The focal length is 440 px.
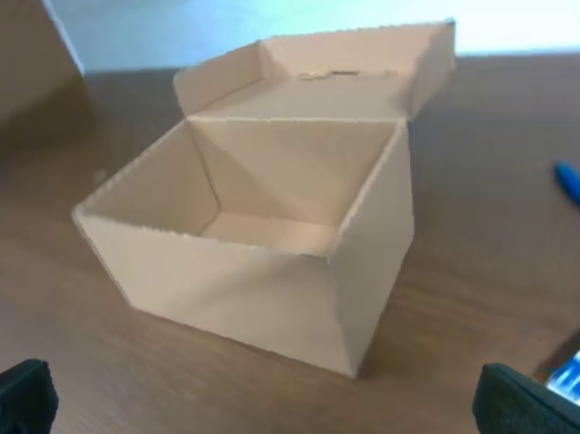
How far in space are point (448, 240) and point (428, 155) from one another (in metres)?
0.122

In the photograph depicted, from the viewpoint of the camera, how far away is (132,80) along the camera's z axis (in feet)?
2.827

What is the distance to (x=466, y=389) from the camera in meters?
0.250

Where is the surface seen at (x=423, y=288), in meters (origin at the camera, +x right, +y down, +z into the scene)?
(0.092, 0.050, 0.311)

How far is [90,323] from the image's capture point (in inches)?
14.00

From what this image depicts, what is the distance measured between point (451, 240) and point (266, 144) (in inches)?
6.34

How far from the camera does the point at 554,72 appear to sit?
19.66 inches

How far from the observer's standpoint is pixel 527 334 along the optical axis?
0.877 feet

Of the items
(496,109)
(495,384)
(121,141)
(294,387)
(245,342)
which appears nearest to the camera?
(495,384)

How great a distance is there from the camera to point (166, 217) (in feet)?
1.215

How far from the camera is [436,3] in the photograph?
56.5 centimetres

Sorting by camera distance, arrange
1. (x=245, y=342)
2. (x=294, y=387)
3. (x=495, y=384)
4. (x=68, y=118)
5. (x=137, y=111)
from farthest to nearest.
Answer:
1. (x=68, y=118)
2. (x=137, y=111)
3. (x=245, y=342)
4. (x=294, y=387)
5. (x=495, y=384)

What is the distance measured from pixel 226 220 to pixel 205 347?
0.475 feet

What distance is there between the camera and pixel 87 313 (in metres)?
0.365

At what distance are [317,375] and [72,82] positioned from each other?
94.5 cm

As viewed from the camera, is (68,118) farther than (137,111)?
Yes

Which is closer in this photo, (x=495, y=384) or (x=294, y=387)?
(x=495, y=384)

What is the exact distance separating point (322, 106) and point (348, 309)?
6.87 inches

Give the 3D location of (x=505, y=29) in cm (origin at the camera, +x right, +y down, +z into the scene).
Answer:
(26.1, -22.8, 54.5)

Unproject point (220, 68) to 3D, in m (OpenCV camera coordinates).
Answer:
(-0.065, -0.140, 0.411)

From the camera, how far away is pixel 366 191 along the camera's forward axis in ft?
0.786

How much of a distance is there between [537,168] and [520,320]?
0.163 m

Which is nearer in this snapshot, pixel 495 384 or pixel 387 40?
pixel 495 384
